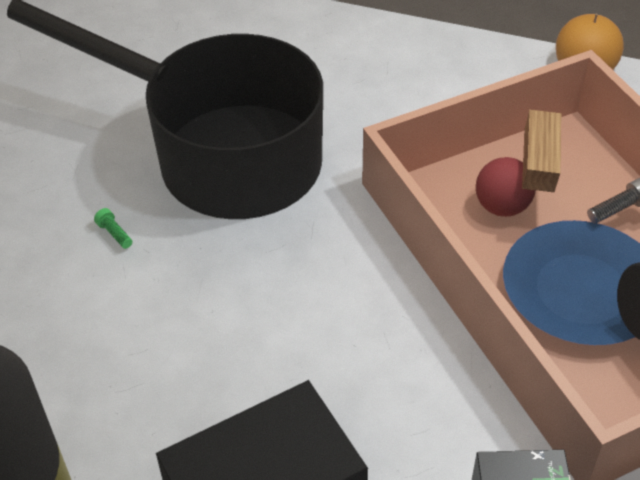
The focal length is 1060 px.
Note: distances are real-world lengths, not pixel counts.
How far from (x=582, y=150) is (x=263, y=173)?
13.19 inches

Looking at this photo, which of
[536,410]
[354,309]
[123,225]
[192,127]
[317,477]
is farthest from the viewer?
[192,127]

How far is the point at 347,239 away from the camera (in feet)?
3.30

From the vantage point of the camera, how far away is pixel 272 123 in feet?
3.64

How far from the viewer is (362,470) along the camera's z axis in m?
0.79

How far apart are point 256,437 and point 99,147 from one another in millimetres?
416

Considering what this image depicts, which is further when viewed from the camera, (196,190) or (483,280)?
(196,190)

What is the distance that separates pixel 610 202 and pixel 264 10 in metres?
0.49

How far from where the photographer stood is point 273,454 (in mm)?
803

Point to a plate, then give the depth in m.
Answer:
[571, 280], 0.959 m

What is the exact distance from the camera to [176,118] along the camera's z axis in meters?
1.09

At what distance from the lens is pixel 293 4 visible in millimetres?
1254

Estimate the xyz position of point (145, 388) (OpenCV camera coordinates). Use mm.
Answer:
(-148, 126, 897)

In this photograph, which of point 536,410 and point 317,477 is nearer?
point 317,477

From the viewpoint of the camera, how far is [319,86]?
1.02 metres

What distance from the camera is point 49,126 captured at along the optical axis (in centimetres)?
111.7

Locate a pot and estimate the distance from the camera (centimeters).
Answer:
[221, 113], 112.1 centimeters

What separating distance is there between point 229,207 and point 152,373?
188mm

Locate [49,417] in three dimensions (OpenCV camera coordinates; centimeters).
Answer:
(-22.5, 14.8, 87.9)
